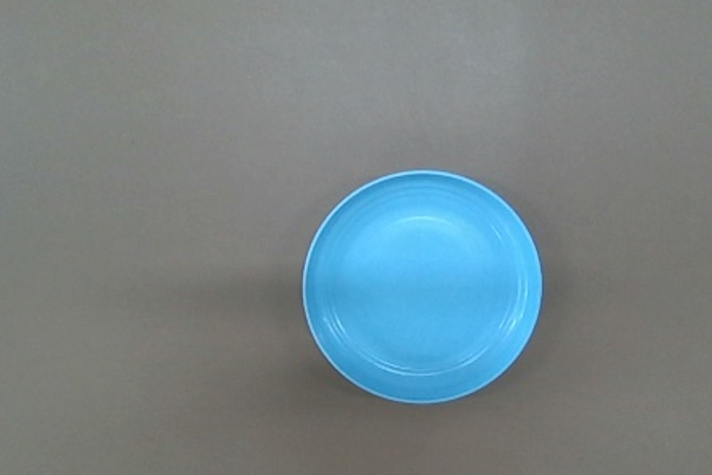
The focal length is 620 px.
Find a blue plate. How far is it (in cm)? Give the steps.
Position in the image: (424, 273)
Edges: (339, 203), (504, 368)
Size in the image = sqrt((504 - 339)**2 + (368 - 203)**2) = 233 px
True size ~ 19.4 cm
Distance from the camera = focal length * true size / size in the image = 620 * 19.4 / 233 = 51.6 cm
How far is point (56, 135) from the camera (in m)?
0.518
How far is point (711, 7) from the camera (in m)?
0.489
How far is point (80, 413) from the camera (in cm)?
56.5
